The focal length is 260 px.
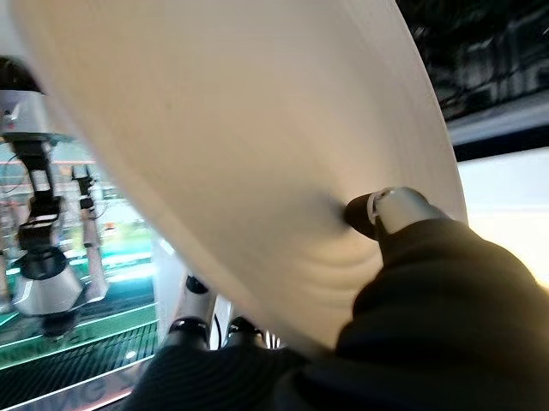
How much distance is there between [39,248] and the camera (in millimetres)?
1676

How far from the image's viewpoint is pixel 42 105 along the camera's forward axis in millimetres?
1274
